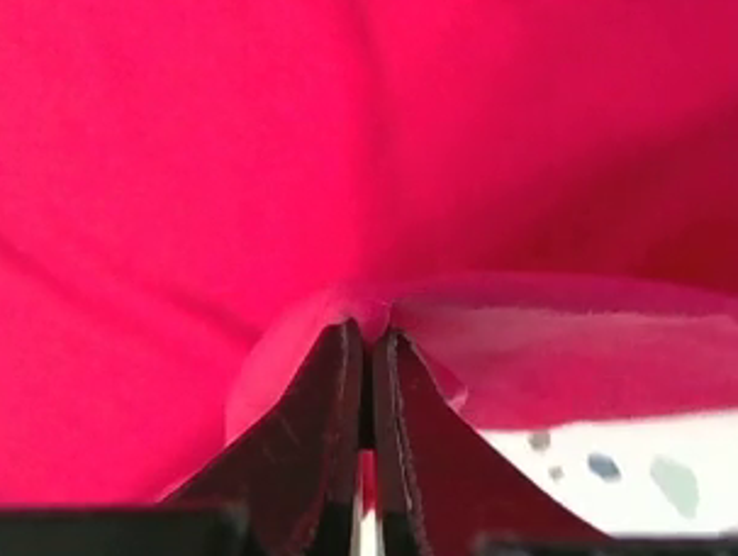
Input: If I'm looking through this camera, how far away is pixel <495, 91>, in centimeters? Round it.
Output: 25
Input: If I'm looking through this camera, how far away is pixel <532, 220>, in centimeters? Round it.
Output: 26
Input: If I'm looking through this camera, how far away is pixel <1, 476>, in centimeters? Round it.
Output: 44
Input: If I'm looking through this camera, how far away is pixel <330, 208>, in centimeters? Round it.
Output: 29
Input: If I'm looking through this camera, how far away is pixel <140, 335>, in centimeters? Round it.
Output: 35
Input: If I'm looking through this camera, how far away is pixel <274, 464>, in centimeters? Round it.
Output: 9
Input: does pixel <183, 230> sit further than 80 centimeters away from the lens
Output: No.
